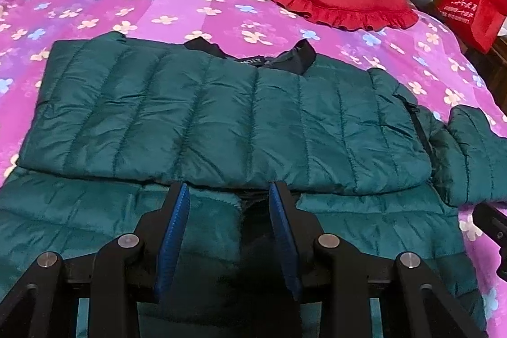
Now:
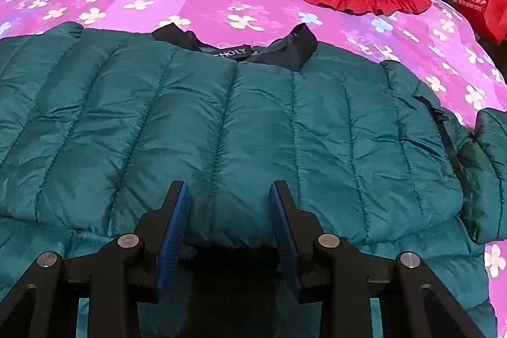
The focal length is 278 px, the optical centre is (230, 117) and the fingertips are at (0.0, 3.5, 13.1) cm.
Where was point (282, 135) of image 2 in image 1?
[293, 117]
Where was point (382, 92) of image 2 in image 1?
[367, 90]
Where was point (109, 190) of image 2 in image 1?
[175, 150]
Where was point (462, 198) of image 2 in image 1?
[430, 167]
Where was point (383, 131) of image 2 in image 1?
[366, 118]
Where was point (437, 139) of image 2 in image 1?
[410, 125]
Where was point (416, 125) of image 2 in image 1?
[393, 115]
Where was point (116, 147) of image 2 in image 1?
[178, 121]
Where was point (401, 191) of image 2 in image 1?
[381, 158]
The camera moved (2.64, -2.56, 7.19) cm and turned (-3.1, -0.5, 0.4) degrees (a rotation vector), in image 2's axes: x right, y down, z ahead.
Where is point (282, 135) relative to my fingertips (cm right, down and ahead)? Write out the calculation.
Same point in image 1: (293, 117)
Lens distortion: small
Without the rotation = (293, 117) rotated by (3.1, 0.5, -0.4) degrees = (296, 101)
Disparity in y = 101 - 135 = -34 px
Pixels from centre = 101 - 117 = -16 px
Depth = (focal length × move down - pixels from centre × move ahead) / disparity = (278 × (-2.56) - (-16) × 7.19) / (-34) = (-711.68 - (-115.04)) / (-34) = -596.64 / (-34) = 17.5 cm
Right of the camera = (x - centre x) × depth / focal length = (282 - 230) × 17.5 / 278 = 3.3 cm
Down from the camera = (y - centre y) × depth / focal length = (135 - 117) × 17.5 / 278 = 1.1 cm
Offset = (right, down, depth) - fingertips = (3.3, 1.1, 17.5) - (0.0, 3.5, 13.1) = (3.3, -2.4, 4.4) cm
Is that point where the fingertips would close? no
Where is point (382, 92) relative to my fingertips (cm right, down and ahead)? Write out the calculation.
Same point in image 1: (367, 90)
Lens distortion: significant, but it mostly cancels in the depth
Without the rotation = (367, 90) rotated by (3.1, 0.5, -0.4) degrees = (371, 74)
Disparity in y = 74 - 92 = -18 px
Pixels from centre = 74 - 117 = -43 px
Depth = (focal length × move down - pixels from centre × move ahead) / disparity = (278 × (-2.56) - (-43) × 7.19) / (-18) = (-711.68 - (-309.17)) / (-18) = -402.51 / (-18) = 22.4 cm
Right of the camera ≈ 13.8 cm
Down from the camera ≈ -2.3 cm
Offset = (right, down, depth) - fingertips = (13.8, -2.3, 22.4) - (0.0, 3.5, 13.1) = (13.8, -5.8, 9.3) cm
Is that point where the fingertips would close? no
